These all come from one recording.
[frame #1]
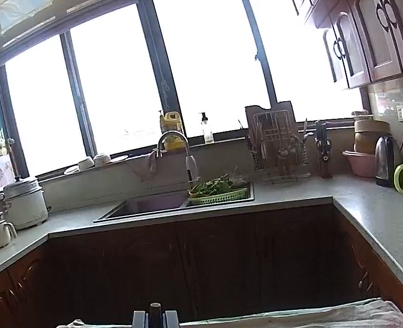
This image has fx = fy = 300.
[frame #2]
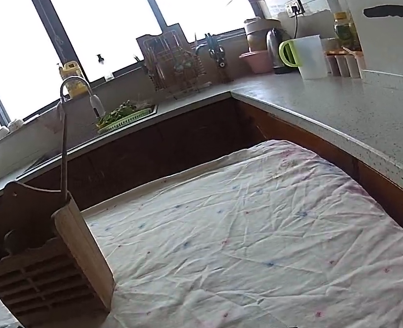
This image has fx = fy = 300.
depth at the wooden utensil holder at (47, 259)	1.0 feet.
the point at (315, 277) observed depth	0.9 feet.
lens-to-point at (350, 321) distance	0.7 feet.
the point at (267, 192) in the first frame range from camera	4.7 feet.
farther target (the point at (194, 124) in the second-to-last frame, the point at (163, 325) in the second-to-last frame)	The point at (194, 124) in the second-to-last frame.
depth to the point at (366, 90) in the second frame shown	2.4 feet.
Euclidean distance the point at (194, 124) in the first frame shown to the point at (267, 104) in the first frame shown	1.7 feet.
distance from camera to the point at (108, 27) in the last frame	6.2 feet.
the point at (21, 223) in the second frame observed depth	1.1 feet.
